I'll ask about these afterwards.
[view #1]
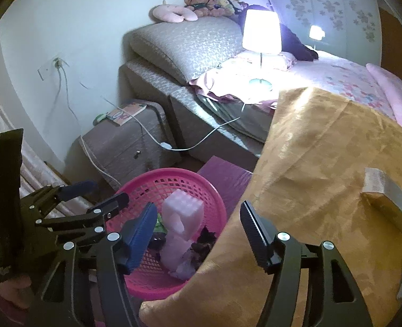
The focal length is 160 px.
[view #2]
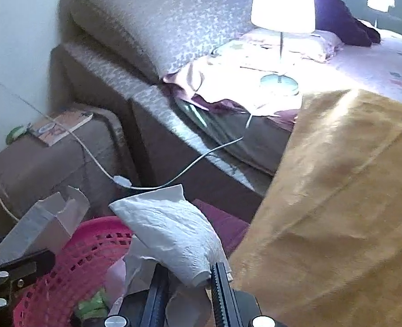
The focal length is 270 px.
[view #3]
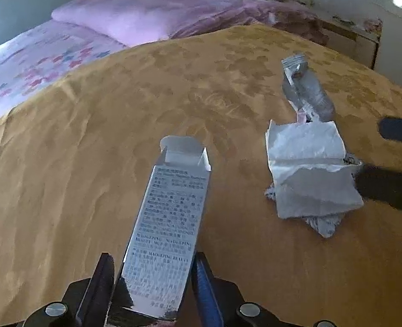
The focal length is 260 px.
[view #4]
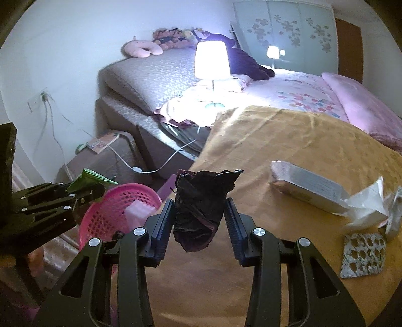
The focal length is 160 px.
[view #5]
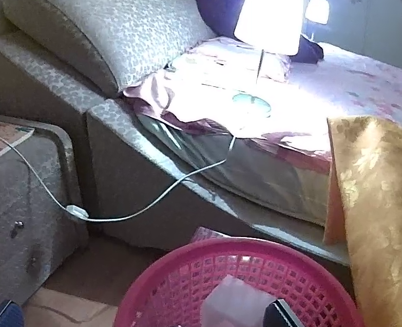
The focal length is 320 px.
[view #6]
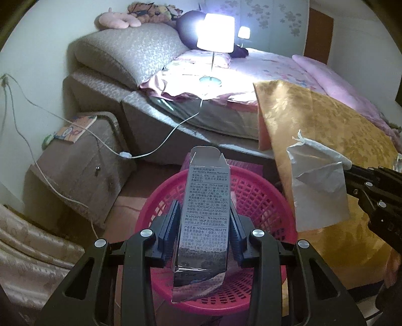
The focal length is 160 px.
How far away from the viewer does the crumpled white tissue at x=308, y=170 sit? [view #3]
0.157 m.

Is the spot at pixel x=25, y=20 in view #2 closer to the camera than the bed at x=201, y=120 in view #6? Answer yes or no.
No.

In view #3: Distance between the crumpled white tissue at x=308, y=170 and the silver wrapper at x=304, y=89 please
0.100 m.

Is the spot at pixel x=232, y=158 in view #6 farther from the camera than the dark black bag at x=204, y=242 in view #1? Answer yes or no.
Yes.

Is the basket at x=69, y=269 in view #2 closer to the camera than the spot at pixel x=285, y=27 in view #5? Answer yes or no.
Yes.

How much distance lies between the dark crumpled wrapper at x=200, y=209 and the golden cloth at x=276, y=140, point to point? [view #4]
0.211 m.

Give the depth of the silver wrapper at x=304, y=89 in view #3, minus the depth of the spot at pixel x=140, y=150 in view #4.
-0.702 m.

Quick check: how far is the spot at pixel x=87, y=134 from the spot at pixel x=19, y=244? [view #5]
0.332 m.

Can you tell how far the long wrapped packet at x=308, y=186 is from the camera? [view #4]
0.139 m.

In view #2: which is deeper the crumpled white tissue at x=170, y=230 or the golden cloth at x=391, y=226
The golden cloth.

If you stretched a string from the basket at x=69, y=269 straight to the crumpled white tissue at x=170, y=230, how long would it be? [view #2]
0.237 m.

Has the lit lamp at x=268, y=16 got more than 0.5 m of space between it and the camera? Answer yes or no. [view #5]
Yes.

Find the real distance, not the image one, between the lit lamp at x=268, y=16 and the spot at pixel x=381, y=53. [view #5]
3.115 m.

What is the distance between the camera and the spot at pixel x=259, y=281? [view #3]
0.132 m.

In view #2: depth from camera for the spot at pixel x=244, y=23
1.088 m.

